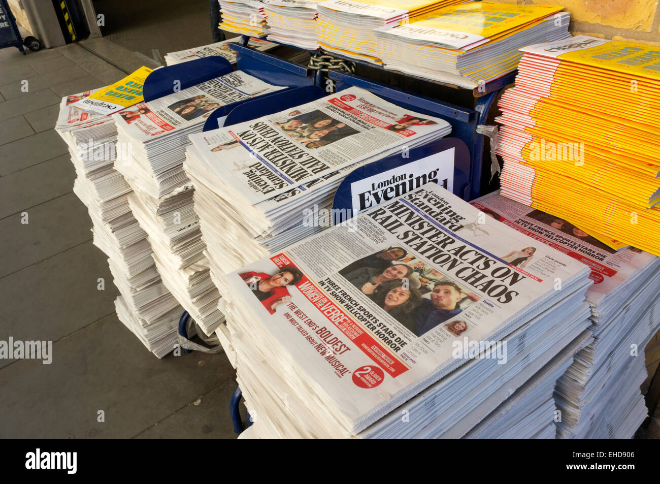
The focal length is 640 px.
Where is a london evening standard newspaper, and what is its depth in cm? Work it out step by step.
Pixel: (410, 334)
Endpoints: (268, 334), (571, 257)
Size in pixels = √((571 − 268)² + (334 − 257)²) = 313 px
True size ≈ 38.0 cm
Depth = focal length × true size / size in pixels = 640 × 38.0 / 313 = 77.7 cm
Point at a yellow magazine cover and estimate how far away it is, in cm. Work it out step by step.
Pixel: (117, 94)
Endpoints: (78, 108), (152, 70)
Size in pixels = √((152 − 78)² + (108 − 70)²) = 83 px
True size ≈ 17.6 cm
Depth = focal length × true size / size in pixels = 640 × 17.6 / 83 = 135.7 cm
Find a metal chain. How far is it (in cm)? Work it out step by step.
Pixel: (330, 63)
Endpoints: (309, 61), (354, 67)
Size in pixels = √((354 − 309)² + (67 − 61)²) = 45 px
True size ≈ 8.8 cm
Depth = focal length × true size / size in pixels = 640 × 8.8 / 45 = 125.2 cm
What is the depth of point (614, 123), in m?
0.812
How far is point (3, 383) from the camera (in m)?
1.477
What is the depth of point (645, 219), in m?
0.836
